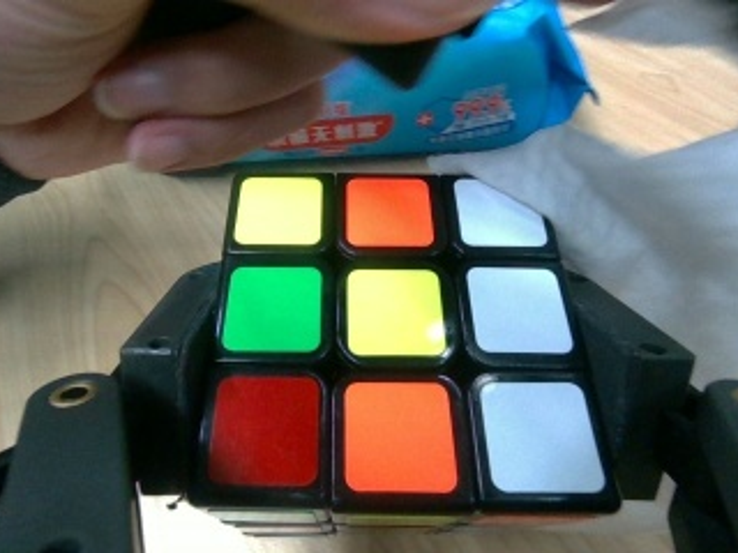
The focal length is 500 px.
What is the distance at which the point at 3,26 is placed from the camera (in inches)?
2.74

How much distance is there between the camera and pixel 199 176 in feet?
0.770

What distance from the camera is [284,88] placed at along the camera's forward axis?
0.096 m

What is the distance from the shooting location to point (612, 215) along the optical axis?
0.689 feet

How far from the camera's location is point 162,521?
14.4cm

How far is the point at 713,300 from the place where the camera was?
18.4cm

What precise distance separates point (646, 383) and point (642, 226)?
0.157 m

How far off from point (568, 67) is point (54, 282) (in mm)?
228

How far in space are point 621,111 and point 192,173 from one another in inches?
8.20

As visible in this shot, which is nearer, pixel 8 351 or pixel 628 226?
pixel 8 351

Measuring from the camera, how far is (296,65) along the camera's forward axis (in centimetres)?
9.2

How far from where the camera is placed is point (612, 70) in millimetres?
270

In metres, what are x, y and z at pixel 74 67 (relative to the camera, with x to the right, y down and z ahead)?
(-0.051, -0.036, 0.082)

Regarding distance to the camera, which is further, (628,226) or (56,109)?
(628,226)

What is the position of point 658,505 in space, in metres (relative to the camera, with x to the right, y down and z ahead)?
(0.076, 0.061, 0.139)

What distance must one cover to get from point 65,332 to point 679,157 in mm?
266

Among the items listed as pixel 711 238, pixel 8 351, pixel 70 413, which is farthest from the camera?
pixel 711 238
